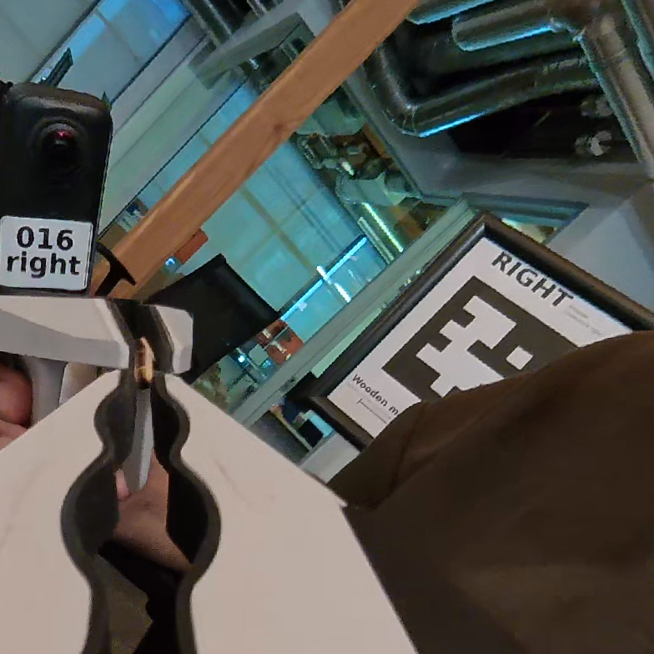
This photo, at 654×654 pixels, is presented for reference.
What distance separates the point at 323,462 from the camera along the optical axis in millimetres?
3304

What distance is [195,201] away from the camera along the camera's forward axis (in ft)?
9.265

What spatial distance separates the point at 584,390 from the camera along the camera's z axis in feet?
1.195

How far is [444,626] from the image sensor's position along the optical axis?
0.078m

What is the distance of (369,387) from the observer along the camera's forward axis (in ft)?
2.754

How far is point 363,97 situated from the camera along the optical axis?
14.685 ft

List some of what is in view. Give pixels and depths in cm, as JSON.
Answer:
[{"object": "brown sleeve", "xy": [566, 592], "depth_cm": 25.8}]
